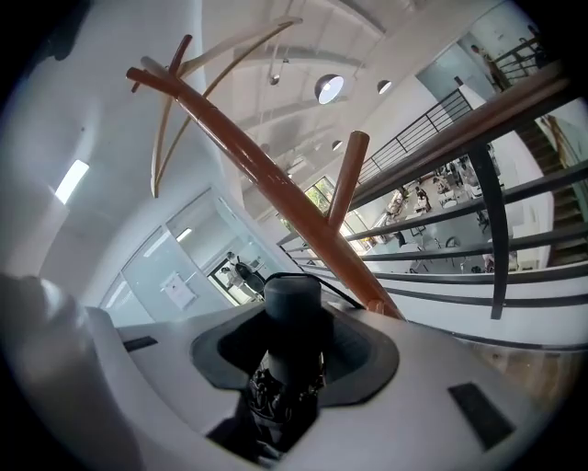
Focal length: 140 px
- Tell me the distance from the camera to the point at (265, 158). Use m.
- Looks like 0.123 m.
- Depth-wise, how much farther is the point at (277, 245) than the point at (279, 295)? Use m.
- Roughly 2.001 m farther from the camera.
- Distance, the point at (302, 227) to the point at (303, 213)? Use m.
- About 0.013 m, straight-line.
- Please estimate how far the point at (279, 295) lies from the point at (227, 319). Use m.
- Looks like 0.033 m.
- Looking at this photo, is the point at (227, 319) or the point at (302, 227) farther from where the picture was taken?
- The point at (302, 227), by depth.
